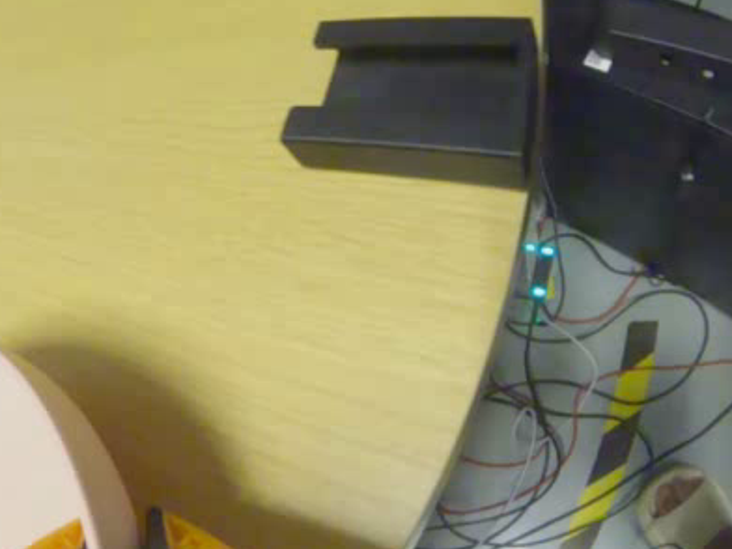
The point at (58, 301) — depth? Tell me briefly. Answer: The range from the camera to the point at (58, 301) is 22.0 cm.
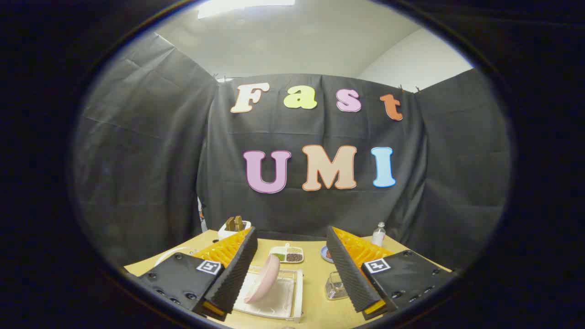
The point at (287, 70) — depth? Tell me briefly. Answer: The range from the camera to the point at (287, 70) is 168.7 cm.
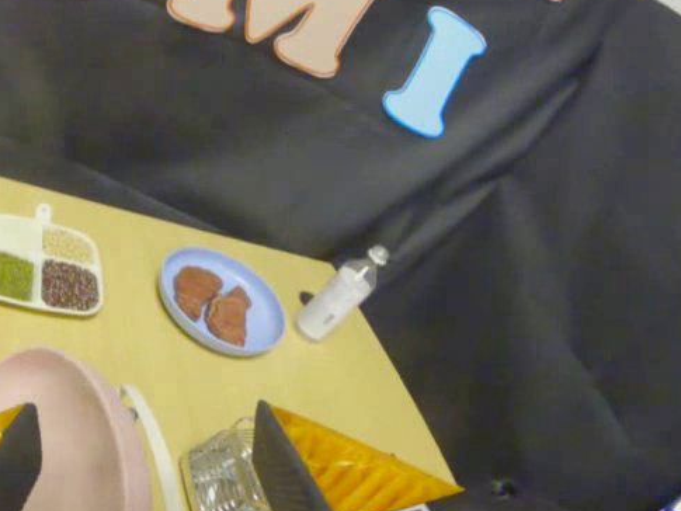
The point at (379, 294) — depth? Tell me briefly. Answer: The range from the camera to the point at (379, 294) is 128.1 cm.
